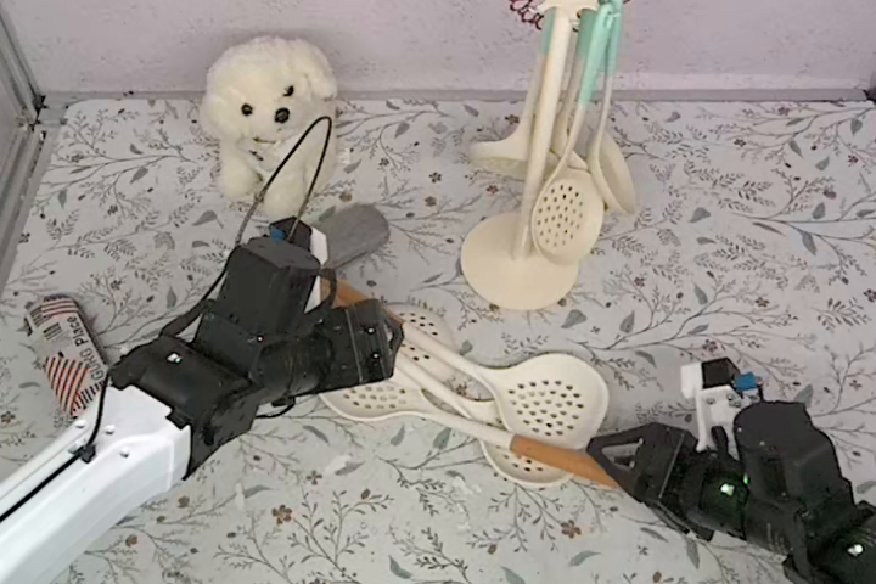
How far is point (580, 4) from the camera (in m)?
0.753
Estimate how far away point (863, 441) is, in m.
0.927
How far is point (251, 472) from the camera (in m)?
0.910
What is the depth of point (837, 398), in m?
0.961
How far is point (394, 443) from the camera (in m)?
0.926
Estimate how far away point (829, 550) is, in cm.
64.4
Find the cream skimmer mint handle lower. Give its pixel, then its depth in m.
(616, 173), 1.015 m
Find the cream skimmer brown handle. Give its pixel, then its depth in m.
(556, 398), 0.929 m
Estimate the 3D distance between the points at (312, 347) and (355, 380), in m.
0.045
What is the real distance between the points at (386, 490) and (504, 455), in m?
0.122
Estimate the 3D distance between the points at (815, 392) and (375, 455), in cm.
47.2
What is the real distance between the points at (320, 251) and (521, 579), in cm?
36.3
